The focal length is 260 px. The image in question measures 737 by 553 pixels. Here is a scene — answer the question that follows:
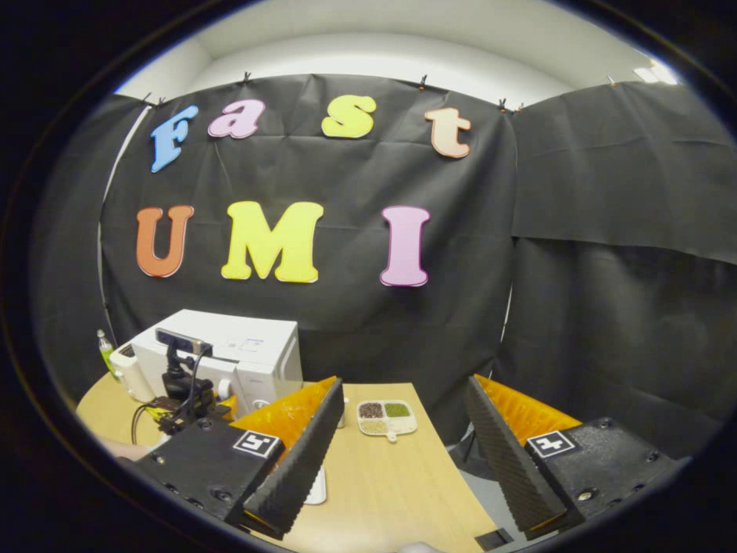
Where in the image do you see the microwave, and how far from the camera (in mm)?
(238,349), 513 mm

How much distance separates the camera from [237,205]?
768 millimetres

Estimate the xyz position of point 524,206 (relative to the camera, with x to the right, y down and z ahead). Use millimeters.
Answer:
(583, -309, 777)

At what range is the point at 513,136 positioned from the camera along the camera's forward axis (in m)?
0.79

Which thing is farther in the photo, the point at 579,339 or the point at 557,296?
the point at 557,296

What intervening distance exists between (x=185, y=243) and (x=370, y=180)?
0.70 m

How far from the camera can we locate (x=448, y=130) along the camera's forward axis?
0.78 meters

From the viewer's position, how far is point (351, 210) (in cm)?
82.5

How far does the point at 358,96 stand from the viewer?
2.445 ft

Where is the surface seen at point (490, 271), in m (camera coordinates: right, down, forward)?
(0.462, -0.023, 0.867)

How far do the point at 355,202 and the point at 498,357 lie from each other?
903 mm

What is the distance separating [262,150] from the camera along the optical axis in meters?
0.75

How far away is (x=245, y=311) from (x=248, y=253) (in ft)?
0.77

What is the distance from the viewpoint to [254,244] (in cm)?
80.4

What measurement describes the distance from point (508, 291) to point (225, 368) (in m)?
0.98

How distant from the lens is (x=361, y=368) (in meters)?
0.90

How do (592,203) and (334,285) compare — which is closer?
(592,203)

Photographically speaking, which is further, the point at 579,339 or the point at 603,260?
the point at 579,339

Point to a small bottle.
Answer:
(105, 349)
